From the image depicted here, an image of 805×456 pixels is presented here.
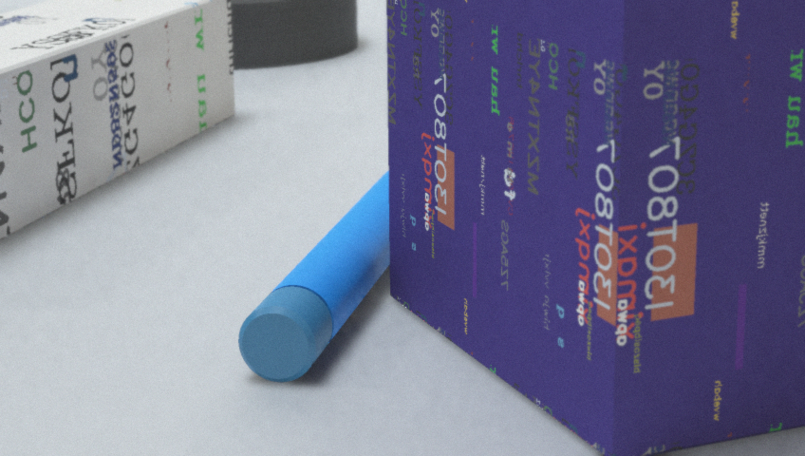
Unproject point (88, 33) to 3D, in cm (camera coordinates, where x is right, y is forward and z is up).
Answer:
(-8.1, 42.0, 5.0)

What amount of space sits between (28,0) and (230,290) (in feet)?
1.574

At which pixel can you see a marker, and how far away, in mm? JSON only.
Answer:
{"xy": [319, 292], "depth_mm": 294}

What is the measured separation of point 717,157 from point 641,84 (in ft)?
0.060

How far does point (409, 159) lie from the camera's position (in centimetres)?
31.2

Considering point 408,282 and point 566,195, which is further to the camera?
point 408,282

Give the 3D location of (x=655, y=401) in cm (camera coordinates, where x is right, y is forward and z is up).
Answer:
(3.9, 25.0, -2.7)

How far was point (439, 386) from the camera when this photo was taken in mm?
283

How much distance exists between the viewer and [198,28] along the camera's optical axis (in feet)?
1.564

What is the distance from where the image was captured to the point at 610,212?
9.50 inches

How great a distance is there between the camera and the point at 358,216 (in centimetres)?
33.9

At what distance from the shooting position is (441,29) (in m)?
0.291

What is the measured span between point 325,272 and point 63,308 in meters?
0.060

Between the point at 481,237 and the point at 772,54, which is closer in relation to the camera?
the point at 772,54

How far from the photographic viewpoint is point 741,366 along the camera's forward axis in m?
0.255

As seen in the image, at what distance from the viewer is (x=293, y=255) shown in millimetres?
361

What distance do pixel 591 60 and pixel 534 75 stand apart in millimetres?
19

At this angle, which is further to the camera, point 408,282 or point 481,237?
point 408,282
